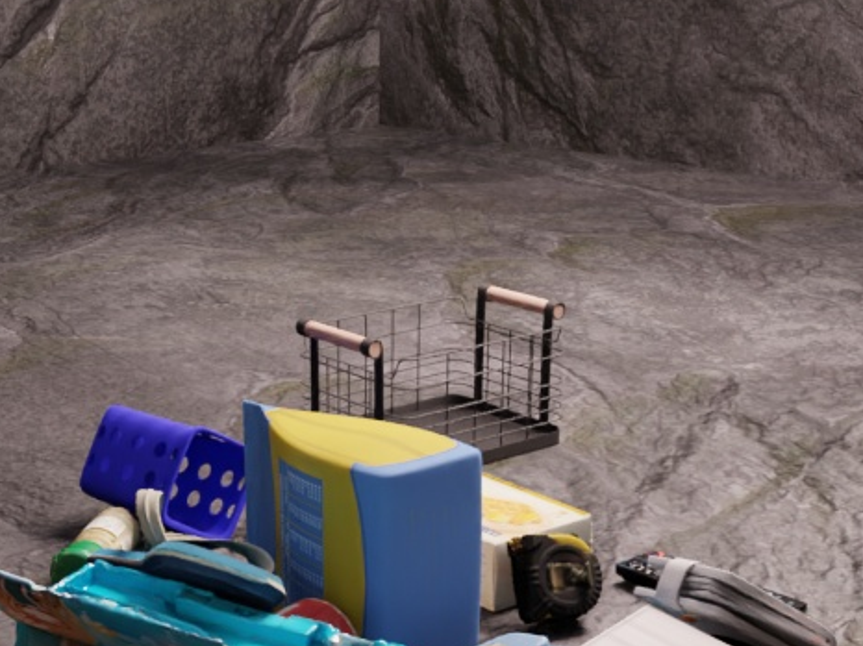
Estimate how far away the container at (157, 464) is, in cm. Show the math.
Edges: (85, 458), (245, 501)
Real size ≈ 13.5 cm
Size in the image = √((245 - 85)² + (501 - 458)²) = 166 px
Focal length ≈ 1700 px
Distance = focal length × real size / size in the image = 1700 × 13.5 / 166 = 138.3 cm
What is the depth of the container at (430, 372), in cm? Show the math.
Edges: (307, 405), (554, 359)
Real size ≈ 23.7 cm
Size in the image = √((554 - 307)² + (405 - 359)²) = 251 px
Distance = focal length × real size / size in the image = 1700 × 23.7 / 251 = 160.5 cm
